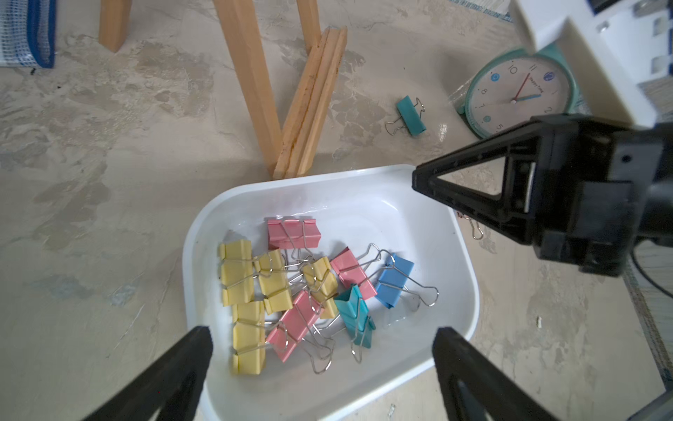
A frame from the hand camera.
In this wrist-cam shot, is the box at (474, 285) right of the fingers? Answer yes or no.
Yes.
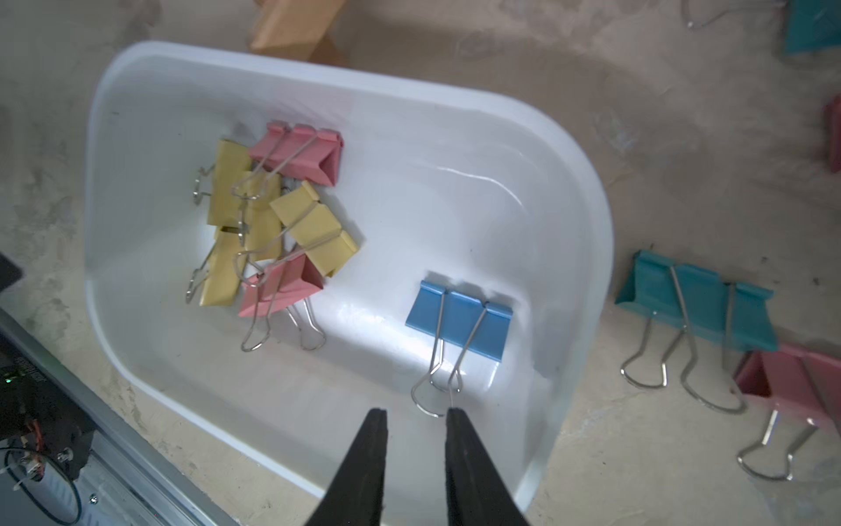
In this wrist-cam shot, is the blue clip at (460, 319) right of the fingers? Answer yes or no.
Yes.
